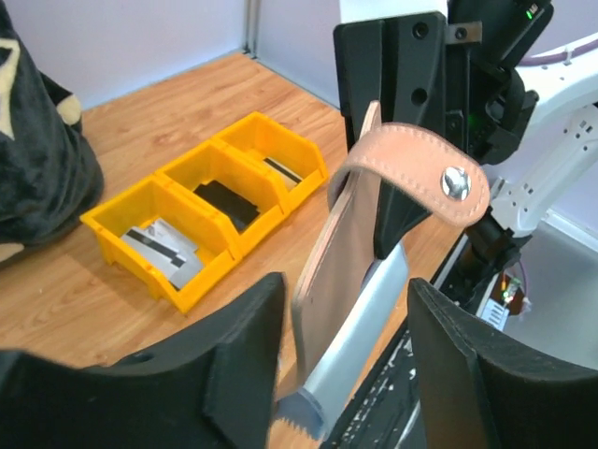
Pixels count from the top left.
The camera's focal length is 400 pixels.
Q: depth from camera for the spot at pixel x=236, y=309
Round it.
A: About 11cm
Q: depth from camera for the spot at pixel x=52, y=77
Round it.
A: About 75cm
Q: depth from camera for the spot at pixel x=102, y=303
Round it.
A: About 57cm
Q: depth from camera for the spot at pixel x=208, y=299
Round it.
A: About 59cm
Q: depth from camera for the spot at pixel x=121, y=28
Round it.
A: About 80cm
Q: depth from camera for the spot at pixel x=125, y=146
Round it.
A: About 76cm
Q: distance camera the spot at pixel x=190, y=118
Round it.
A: About 84cm
